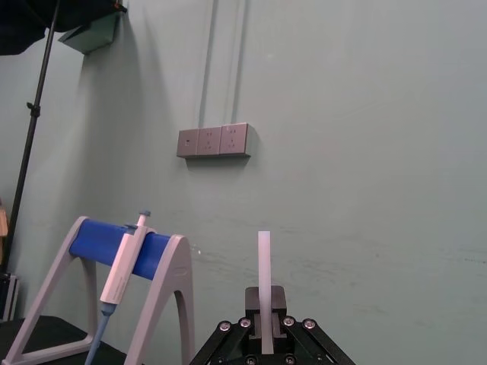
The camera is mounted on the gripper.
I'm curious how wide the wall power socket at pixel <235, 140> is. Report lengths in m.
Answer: Approximately 0.090 metres.
